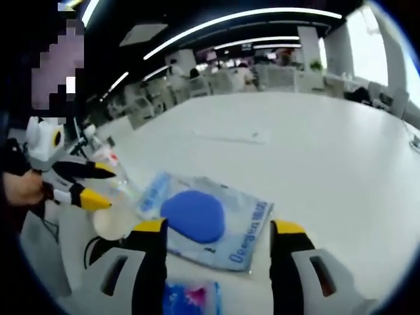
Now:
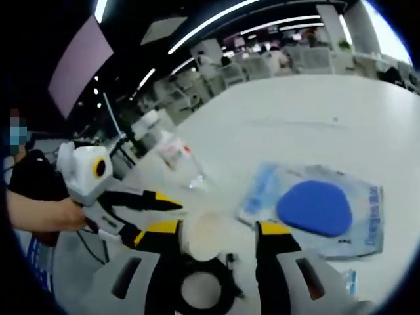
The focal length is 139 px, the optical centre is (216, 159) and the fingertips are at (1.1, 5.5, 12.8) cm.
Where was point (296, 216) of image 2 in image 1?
[172, 218]
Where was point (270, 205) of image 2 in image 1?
[158, 207]
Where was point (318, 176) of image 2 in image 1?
[204, 188]
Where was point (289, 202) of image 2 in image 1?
[171, 206]
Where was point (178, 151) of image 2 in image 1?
[106, 159]
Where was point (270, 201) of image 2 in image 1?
[159, 203]
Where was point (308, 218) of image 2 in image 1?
[181, 221]
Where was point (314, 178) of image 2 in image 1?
[198, 189]
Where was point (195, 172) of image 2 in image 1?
[121, 176]
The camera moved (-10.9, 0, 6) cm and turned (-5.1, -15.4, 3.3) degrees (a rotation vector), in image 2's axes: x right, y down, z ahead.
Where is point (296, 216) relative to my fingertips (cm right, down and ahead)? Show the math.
Match in image 1: (172, 218)
Lens distortion: too large to triangulate
Estimated depth ≈ 14.4 cm
Right of the camera ≈ 10.0 cm
Down from the camera ≈ 7.2 cm
From the fingertips = (right, down, depth) - fingertips = (10.0, 7.2, 14.4) - (1.1, 5.5, 12.8) = (8.9, 1.7, 1.6) cm
Would the fingertips close on that exact spot? no
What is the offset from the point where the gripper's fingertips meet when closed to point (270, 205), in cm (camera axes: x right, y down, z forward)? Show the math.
Match in image 1: (158, 207)
Lens distortion: too large to triangulate
Estimated depth ≈ 17.8 cm
Right of the camera ≈ 7.5 cm
Down from the camera ≈ 6.4 cm
From the fingertips = (right, down, depth) - fingertips = (7.5, 6.4, 17.8) - (1.1, 5.5, 12.8) = (6.4, 0.9, 5.0) cm
Would the fingertips close on that exact spot? no
